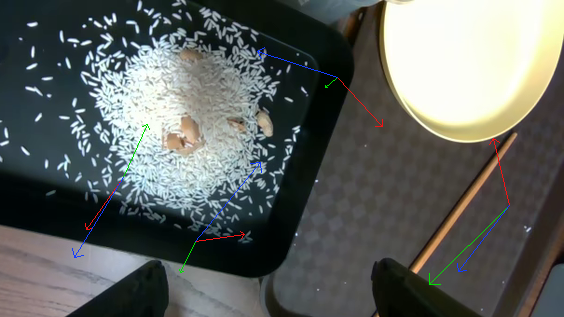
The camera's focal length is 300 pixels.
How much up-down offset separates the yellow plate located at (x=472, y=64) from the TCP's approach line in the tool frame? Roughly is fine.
The yellow plate located at (x=472, y=64) is 4 cm up.
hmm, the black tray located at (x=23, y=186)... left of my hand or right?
Looks like left.
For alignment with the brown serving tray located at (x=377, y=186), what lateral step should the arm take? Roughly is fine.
Probably 10 cm to the right.
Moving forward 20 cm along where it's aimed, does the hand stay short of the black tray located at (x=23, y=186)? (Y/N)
N
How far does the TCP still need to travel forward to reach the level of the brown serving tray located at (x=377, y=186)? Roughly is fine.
I'd say 17 cm.
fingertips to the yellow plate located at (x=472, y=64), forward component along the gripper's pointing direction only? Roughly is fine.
About 22 cm along the axis.
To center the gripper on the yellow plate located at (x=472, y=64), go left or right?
From what I can see, right.
